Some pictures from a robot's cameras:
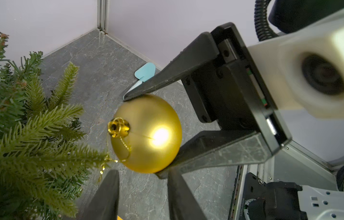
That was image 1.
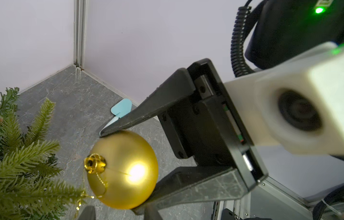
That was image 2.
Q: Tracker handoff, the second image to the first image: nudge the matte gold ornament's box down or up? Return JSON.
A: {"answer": "up"}
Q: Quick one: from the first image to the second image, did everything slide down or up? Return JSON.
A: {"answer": "down"}
